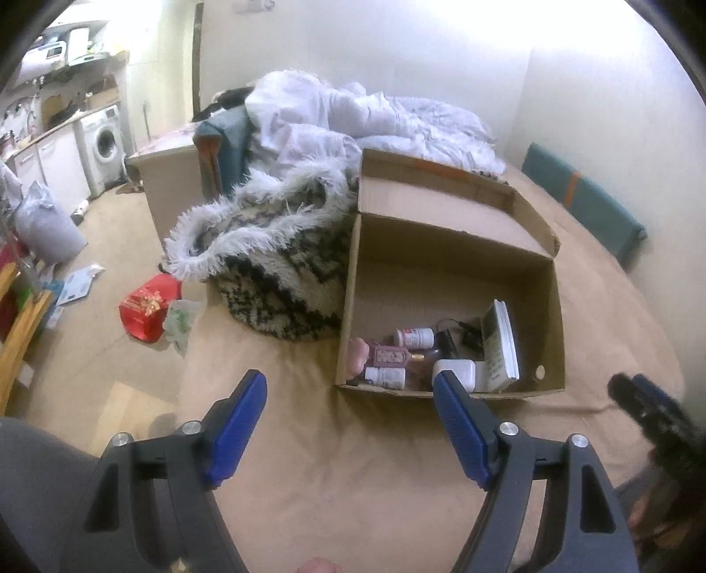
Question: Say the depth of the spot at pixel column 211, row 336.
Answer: Approximately 13.3 inches.

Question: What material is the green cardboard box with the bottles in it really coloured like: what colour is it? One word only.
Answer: Brown

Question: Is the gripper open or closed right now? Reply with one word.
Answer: Open

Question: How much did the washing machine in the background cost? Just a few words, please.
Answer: Can't tell from the photo

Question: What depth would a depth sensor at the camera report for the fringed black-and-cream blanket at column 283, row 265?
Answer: Approximately 13.0 inches.

